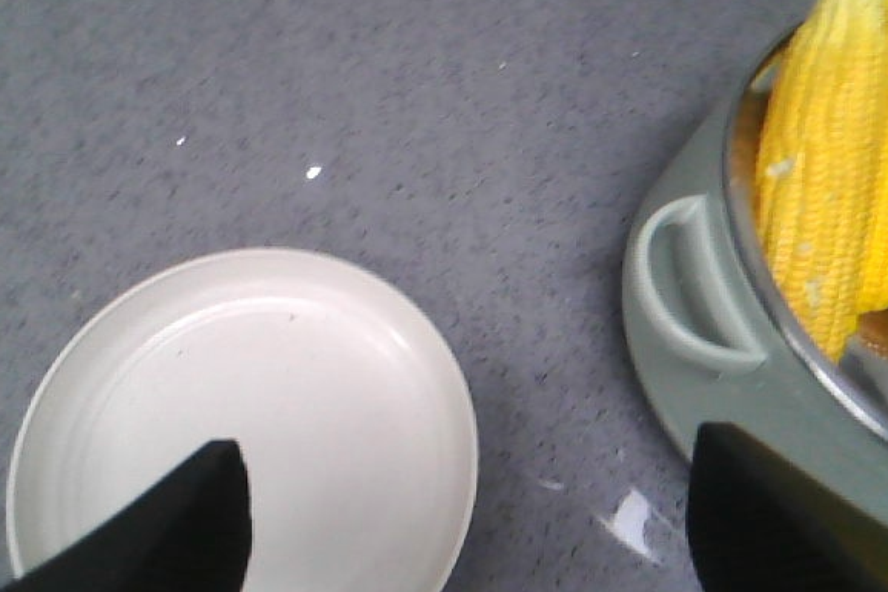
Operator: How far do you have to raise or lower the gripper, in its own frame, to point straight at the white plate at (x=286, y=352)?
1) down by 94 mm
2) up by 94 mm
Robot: 1
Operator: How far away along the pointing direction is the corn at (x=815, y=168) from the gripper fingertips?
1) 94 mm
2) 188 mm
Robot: 2
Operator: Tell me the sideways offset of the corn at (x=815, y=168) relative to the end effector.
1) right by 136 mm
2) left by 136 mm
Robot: 1
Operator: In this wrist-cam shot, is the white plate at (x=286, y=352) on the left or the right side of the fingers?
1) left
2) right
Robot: 1
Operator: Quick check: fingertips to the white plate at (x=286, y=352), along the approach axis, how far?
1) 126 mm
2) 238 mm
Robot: 2
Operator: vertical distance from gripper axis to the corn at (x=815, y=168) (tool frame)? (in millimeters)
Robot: up by 8 mm
